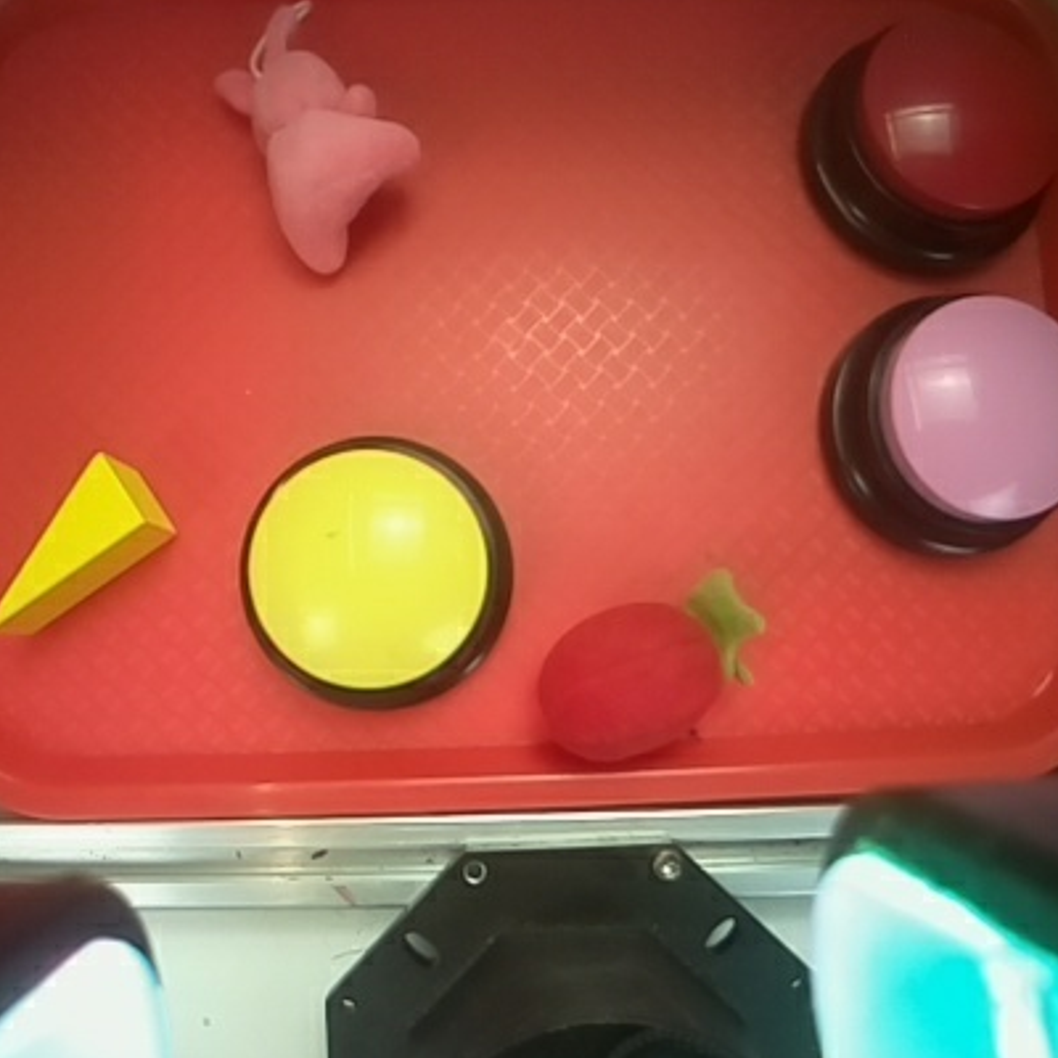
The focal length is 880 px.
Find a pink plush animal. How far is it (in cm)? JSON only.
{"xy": [326, 149], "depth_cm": 26.8}
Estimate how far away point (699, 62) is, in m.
0.301
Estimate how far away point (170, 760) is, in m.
0.287
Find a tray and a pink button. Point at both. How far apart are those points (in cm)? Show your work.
Tray: pixel (604, 302), depth ≈ 29.7 cm
Pink button: pixel (993, 400), depth ≈ 26.3 cm
Offset in the image plane ≈ 12.4 cm
Depth offset = 29.7 - 26.3 = 3.4 cm
Distance = √(offset in the image plane² + depth offset²) = √(12.4² + 3.4²) = 12.9 cm
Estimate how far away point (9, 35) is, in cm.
29.8
